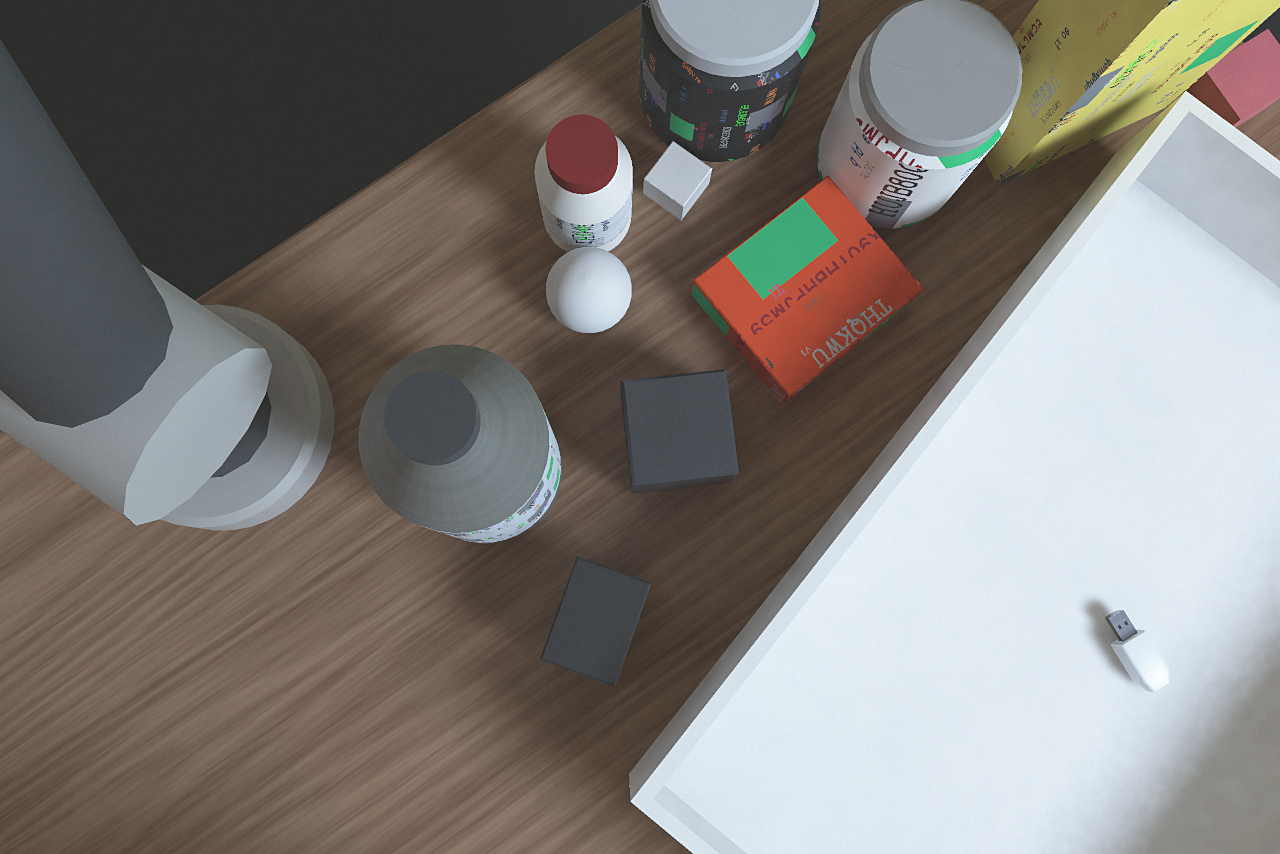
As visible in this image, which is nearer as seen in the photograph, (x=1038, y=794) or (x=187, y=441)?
(x=187, y=441)

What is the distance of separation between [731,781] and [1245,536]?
0.266 meters

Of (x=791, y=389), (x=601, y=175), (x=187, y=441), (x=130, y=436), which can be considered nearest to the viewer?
(x=130, y=436)

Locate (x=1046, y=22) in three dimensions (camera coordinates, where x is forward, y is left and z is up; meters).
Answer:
(0.491, -0.162, 0.162)

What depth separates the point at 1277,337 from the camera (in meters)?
0.589

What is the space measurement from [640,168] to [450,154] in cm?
9.3

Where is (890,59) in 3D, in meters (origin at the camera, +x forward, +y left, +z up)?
(0.492, -0.100, 0.147)

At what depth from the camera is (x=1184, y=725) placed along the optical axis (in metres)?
0.564

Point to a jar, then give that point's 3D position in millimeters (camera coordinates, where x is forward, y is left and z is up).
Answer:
[920, 109], at (490, -112, 126)

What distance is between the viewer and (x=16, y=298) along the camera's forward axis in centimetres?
31.5

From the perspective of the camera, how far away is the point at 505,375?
1.473 ft

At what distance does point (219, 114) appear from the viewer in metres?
1.279

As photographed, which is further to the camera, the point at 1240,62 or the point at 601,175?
the point at 1240,62

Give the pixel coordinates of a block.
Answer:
(595, 621)

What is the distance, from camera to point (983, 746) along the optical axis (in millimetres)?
561

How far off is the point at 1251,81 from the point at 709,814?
0.421m

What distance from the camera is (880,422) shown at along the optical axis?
583mm

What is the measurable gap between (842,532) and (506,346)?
7.37 inches

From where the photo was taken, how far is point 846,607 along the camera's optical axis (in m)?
0.569
